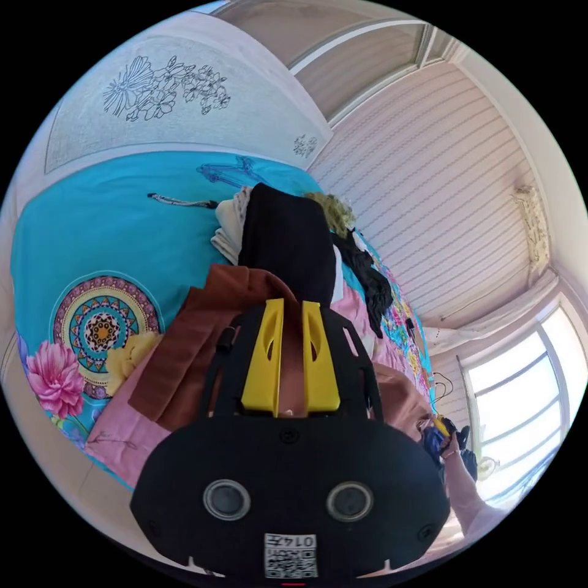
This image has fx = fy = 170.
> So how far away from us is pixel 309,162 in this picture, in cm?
Somewhere near 131.0 centimeters.
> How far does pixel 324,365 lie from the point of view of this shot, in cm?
7.7 centimeters from the camera.
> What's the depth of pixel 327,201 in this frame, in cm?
Roughly 106.7 centimeters.
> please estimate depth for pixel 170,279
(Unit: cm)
That's 25.4 centimeters.
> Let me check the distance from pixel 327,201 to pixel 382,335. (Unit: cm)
It's about 92.1 centimeters.
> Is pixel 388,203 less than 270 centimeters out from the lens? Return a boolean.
True
